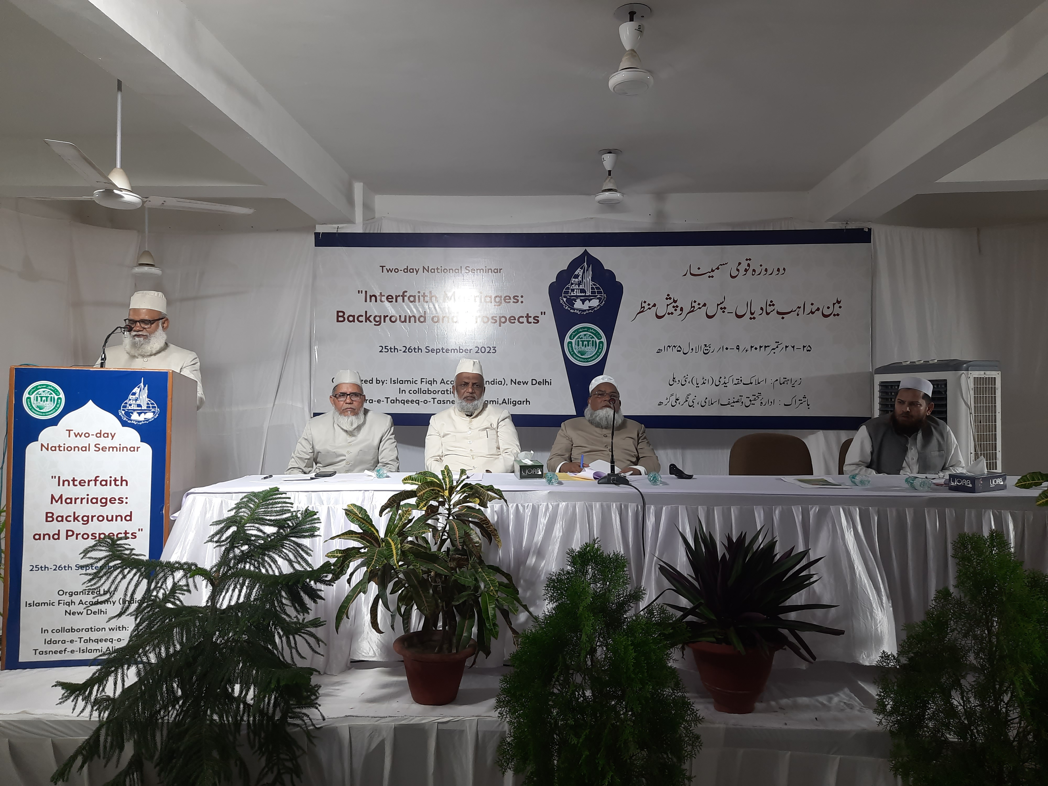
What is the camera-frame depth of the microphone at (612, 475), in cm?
355.8
